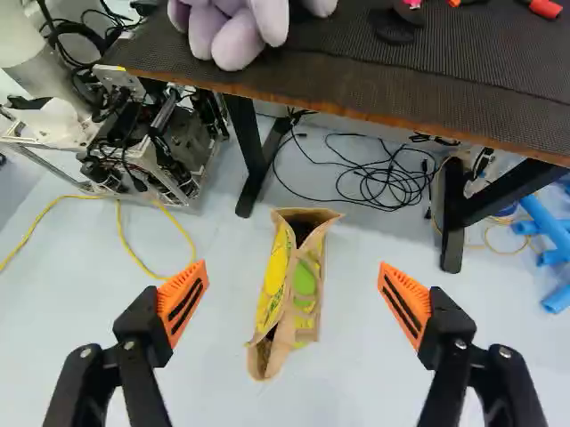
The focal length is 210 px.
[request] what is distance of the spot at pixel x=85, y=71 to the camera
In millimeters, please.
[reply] Around 537 millimeters.
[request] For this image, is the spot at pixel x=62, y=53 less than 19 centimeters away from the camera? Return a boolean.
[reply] False
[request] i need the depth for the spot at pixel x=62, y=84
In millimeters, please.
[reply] Its depth is about 491 millimeters.
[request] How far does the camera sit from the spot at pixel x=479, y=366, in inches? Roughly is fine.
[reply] Looks like 4 inches.
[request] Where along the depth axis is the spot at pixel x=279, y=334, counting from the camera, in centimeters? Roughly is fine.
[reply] I'd say 53 centimeters.
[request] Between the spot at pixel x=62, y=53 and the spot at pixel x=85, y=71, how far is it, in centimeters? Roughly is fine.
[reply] Just about 6 centimeters.
